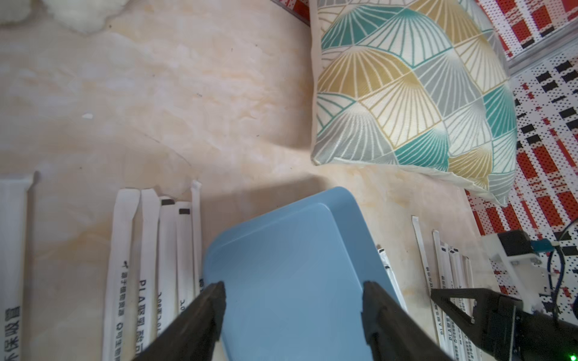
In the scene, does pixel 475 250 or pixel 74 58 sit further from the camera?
pixel 475 250

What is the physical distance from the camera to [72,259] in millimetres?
138

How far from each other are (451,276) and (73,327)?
519mm

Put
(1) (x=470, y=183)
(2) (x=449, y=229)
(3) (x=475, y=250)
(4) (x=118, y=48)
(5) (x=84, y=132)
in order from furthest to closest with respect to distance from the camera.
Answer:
(3) (x=475, y=250)
(2) (x=449, y=229)
(1) (x=470, y=183)
(4) (x=118, y=48)
(5) (x=84, y=132)

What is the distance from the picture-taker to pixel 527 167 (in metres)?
0.527

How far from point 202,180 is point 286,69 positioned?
0.742 feet

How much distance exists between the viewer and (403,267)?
0.323 metres

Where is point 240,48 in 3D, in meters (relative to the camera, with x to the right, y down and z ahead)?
(-0.073, -0.174, 0.290)

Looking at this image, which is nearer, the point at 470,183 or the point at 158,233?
the point at 158,233

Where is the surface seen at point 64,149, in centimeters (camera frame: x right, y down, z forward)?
(-17.3, -2.1, 15.4)

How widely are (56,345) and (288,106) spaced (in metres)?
0.300

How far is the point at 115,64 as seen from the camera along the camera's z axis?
0.194 meters

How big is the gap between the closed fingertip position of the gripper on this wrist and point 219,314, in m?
0.034

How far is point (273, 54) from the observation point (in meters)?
0.325

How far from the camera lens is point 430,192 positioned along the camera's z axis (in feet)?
1.513

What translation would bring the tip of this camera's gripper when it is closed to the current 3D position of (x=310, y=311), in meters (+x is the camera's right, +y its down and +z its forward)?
(0.019, 0.080, 0.118)

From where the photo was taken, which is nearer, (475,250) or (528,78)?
(475,250)

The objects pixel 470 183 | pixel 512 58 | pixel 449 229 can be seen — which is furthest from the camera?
pixel 512 58

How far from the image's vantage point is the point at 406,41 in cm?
21.8

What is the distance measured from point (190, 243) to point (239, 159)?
0.312 feet

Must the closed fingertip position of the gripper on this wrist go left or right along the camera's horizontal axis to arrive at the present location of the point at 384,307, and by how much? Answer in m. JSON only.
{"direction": "right", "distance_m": 0.035}

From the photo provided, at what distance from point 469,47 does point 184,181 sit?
35.9 cm

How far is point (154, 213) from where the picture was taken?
0.170m

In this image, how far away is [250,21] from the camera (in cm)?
32.2

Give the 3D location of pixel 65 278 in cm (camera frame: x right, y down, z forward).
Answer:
(-14.9, 6.1, 13.3)

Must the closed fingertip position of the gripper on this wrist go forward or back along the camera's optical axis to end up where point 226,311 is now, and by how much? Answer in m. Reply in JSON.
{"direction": "forward", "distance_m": 0.078}

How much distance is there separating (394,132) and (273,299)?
19.9cm
